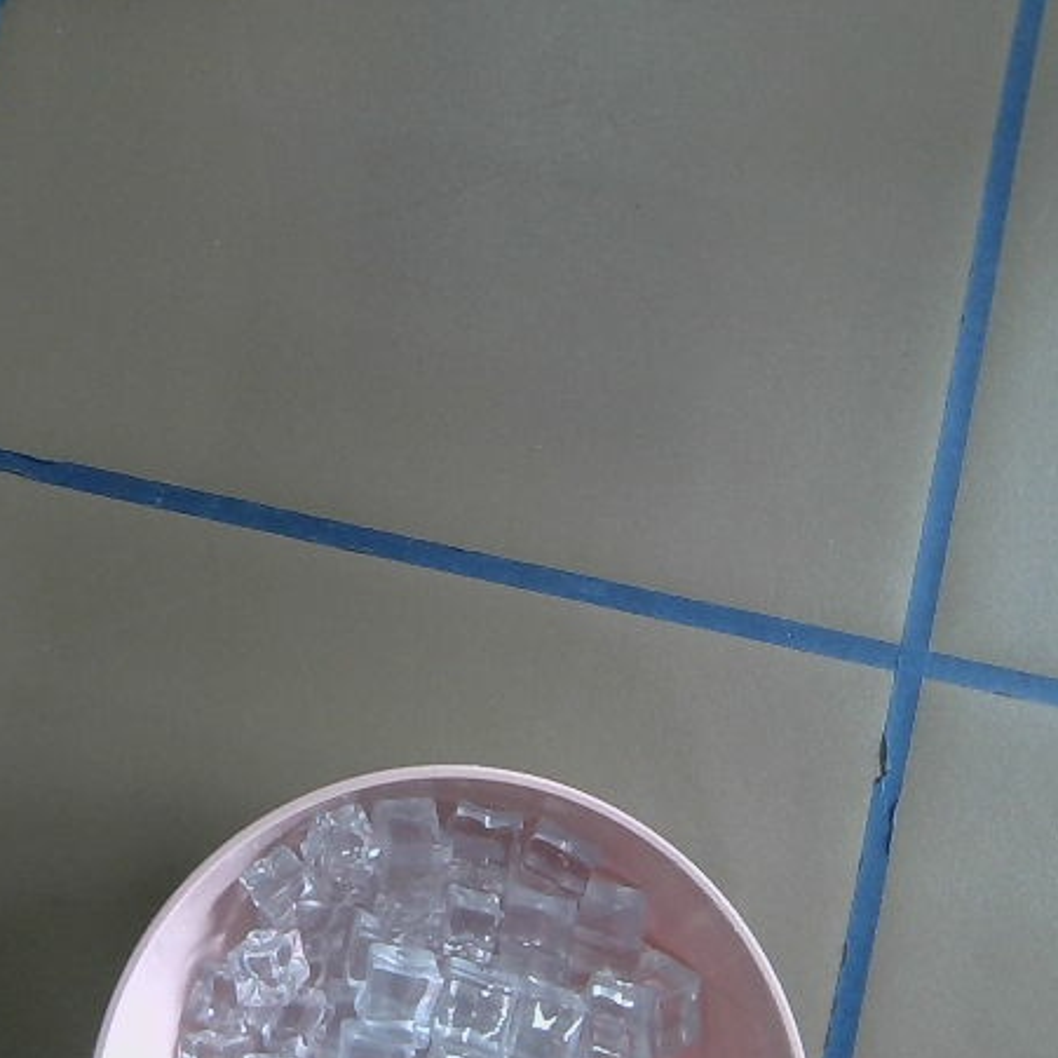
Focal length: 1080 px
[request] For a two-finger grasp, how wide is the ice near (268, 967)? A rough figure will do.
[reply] 1 inch
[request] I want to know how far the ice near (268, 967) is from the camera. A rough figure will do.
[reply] 14 inches
